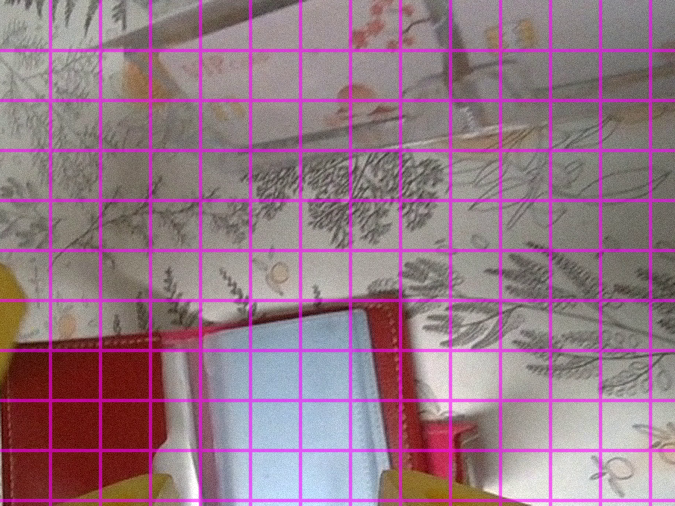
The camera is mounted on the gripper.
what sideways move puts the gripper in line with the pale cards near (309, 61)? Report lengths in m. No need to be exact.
Right: 0.01 m
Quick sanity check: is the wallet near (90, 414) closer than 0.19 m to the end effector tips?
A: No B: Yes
B
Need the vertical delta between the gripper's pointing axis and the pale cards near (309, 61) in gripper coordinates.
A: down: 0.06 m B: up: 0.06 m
B
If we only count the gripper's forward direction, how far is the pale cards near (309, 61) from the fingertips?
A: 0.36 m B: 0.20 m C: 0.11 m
C
